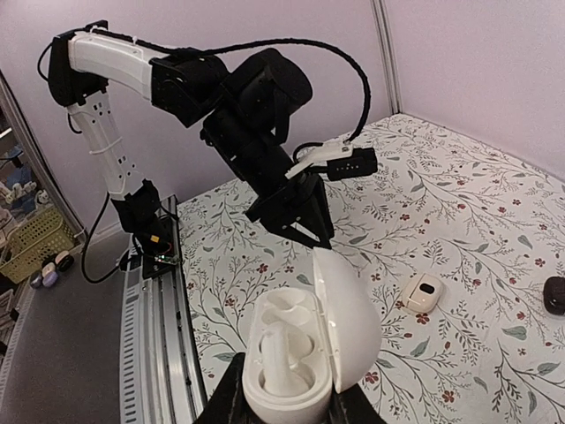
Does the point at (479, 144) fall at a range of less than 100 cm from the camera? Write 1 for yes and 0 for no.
1
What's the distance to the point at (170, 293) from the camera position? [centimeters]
48 cm
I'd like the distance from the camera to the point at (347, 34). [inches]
29 in
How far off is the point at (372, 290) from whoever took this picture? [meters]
0.38 m
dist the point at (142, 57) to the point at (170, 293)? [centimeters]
37 cm
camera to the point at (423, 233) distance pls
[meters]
0.43 m
